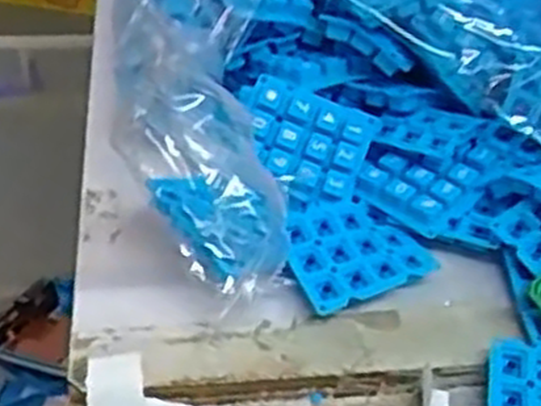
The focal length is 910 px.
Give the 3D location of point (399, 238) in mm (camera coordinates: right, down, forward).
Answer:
(57, 16, 397)

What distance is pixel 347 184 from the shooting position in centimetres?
41.1

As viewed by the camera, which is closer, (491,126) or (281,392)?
(281,392)

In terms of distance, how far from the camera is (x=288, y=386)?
360 millimetres

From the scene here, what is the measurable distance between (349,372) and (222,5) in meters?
0.18

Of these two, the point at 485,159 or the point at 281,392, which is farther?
the point at 485,159

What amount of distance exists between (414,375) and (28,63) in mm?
785

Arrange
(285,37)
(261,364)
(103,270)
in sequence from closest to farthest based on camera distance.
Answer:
(261,364)
(103,270)
(285,37)

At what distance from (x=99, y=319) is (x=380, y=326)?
0.12 m

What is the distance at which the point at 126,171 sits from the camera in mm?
426

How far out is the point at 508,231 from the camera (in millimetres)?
389

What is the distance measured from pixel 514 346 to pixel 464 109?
0.397ft

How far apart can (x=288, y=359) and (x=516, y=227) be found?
4.53 inches

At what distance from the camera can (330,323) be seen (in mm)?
377

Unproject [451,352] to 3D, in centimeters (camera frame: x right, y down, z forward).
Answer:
(7.3, 6.0, 36.5)

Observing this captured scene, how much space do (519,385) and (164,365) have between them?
0.14 meters

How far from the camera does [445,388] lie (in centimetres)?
36.4

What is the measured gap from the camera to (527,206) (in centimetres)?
39.2

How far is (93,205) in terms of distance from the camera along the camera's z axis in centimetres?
43.0

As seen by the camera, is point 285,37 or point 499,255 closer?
point 499,255

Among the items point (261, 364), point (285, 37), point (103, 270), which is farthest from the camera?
point (285, 37)

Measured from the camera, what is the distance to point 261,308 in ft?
1.23

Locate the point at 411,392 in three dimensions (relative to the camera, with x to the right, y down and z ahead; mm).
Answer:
(57, 76, 364)
